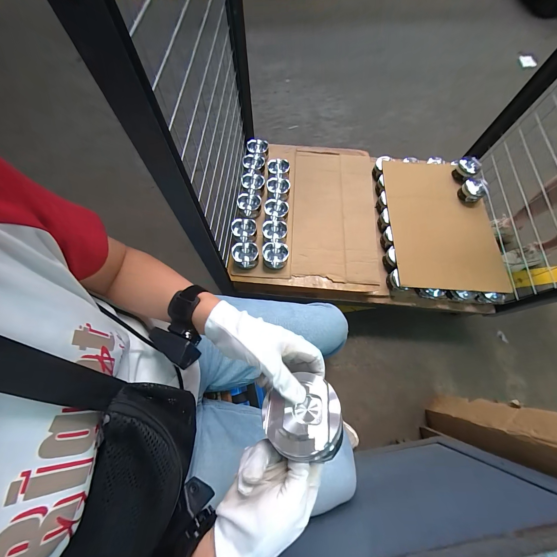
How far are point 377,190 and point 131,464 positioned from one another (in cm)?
114.6

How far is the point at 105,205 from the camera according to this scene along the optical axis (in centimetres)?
40.8

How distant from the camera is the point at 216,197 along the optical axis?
0.696 metres

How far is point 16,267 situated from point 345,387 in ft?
3.323

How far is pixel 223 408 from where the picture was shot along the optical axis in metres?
0.456

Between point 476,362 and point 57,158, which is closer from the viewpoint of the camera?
point 57,158

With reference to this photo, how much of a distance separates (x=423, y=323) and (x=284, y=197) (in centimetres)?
76.5

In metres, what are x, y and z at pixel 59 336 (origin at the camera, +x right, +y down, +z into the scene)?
(-0.171, 0.045, 0.195)

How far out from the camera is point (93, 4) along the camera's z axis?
200mm

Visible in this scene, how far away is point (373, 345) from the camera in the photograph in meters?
1.013

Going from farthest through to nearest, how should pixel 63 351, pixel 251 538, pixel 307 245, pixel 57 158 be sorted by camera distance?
pixel 307 245 → pixel 57 158 → pixel 251 538 → pixel 63 351

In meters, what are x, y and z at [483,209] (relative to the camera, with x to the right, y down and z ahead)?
(0.794, -0.267, 0.965)

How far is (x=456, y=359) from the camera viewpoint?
1.006 m

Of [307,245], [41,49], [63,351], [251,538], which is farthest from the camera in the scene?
[307,245]

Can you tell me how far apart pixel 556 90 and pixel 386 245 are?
0.664 metres

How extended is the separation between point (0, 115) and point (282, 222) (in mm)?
656

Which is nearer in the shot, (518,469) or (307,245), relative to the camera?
(518,469)

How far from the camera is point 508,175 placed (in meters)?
0.974

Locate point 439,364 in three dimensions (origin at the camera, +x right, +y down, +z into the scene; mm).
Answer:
(619, 333, 960)

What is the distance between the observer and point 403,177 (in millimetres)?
1021

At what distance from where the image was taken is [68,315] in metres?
0.208

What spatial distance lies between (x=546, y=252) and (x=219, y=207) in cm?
134.0

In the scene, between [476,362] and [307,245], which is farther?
[476,362]
